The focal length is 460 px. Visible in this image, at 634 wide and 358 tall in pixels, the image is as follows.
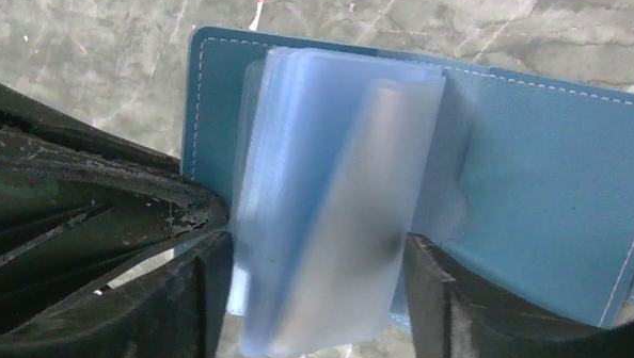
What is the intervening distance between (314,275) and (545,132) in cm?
8.7

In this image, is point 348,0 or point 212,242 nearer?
point 212,242

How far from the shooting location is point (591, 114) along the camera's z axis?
0.14 m

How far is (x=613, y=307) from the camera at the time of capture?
0.478 ft

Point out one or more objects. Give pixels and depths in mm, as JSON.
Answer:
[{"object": "teal cover", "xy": [558, 191], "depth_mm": 147}]

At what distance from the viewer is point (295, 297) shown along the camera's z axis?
136 mm

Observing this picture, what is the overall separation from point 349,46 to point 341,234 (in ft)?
0.24

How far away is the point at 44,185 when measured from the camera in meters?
0.12

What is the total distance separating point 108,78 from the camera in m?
0.24

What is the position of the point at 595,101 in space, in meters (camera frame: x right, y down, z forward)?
(0.085, -0.024, 0.138)

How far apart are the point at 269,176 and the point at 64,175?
51mm

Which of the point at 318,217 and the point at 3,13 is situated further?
the point at 3,13

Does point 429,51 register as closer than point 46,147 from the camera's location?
No

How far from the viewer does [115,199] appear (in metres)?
0.13

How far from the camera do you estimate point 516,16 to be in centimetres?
14.4

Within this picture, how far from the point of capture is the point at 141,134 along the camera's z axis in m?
0.24

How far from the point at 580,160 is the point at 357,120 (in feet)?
0.25

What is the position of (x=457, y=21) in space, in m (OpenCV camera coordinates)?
(0.047, -0.052, 0.153)
